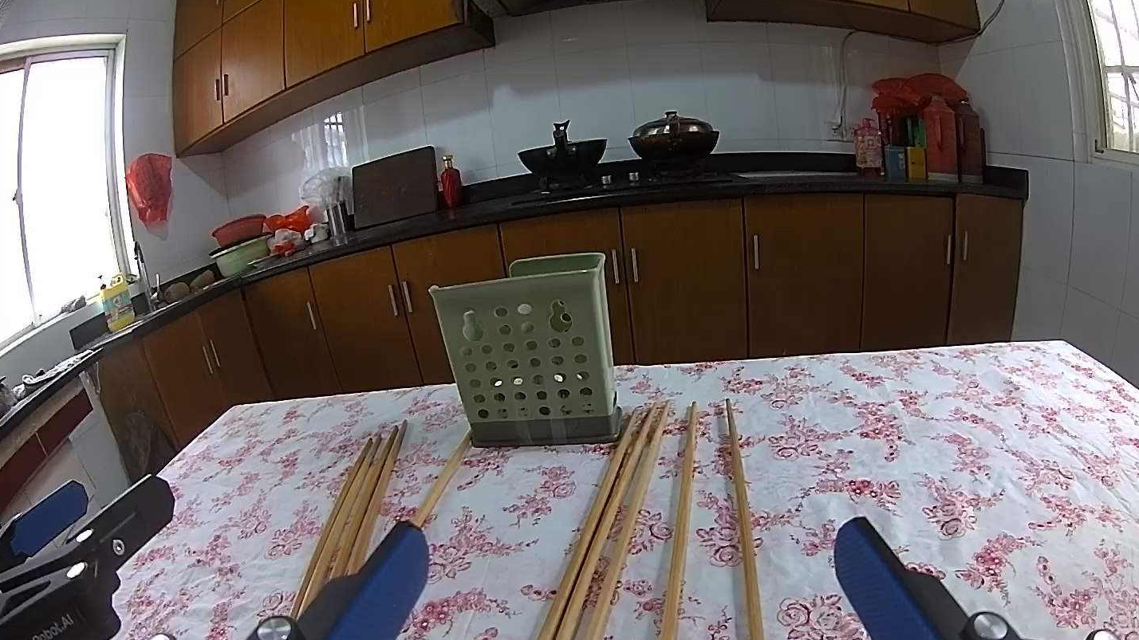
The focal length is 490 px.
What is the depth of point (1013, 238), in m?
1.369
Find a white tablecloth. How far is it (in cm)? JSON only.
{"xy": [995, 492], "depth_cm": 27.1}
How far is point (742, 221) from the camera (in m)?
1.399
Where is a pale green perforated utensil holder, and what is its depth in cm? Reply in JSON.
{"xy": [529, 357], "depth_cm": 36.4}
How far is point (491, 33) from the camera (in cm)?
153.2
